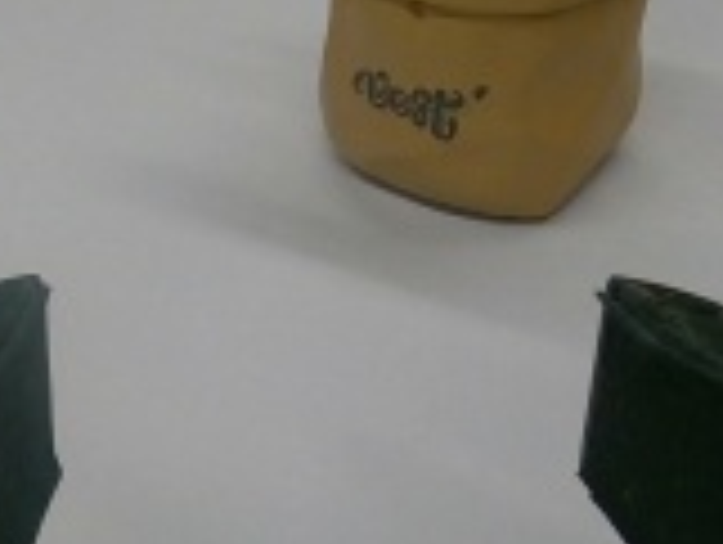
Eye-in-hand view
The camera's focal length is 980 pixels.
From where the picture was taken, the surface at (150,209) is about 27.6 centimeters away.
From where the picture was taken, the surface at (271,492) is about 19.8 centimeters away.
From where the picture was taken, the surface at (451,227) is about 26.2 centimeters away.
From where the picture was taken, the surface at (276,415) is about 21.4 centimeters away.
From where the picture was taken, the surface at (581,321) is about 23.3 centimeters away.
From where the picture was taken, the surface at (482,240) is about 25.8 centimeters away.
